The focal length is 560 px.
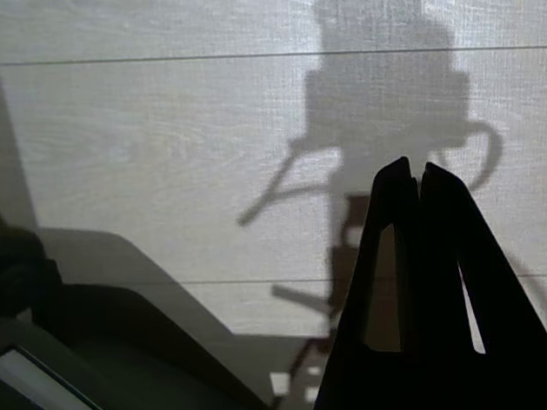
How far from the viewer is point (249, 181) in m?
0.488

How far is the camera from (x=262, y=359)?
0.535 m

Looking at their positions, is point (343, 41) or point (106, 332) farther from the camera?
point (106, 332)

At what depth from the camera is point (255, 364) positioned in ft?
1.763

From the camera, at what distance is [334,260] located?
495 mm

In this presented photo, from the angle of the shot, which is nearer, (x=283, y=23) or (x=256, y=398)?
(x=283, y=23)

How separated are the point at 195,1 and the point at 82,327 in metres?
0.313

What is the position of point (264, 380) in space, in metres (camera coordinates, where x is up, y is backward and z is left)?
(-0.165, -0.540, 0.006)

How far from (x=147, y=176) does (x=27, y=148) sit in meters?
0.103

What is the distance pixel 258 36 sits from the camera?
0.452 metres

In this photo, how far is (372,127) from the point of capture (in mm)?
454

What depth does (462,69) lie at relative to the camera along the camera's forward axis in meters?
0.427

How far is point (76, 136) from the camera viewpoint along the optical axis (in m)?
0.506

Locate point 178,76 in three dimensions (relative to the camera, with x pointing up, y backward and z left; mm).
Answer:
(104, -474, 74)

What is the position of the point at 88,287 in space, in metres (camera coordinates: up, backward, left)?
(-0.074, -0.545, 0.163)

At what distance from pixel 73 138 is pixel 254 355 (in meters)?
0.247

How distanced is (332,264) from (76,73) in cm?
26.3

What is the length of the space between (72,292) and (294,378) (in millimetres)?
217

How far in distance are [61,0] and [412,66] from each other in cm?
28.2

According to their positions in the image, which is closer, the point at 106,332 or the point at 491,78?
the point at 491,78

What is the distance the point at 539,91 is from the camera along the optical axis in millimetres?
419
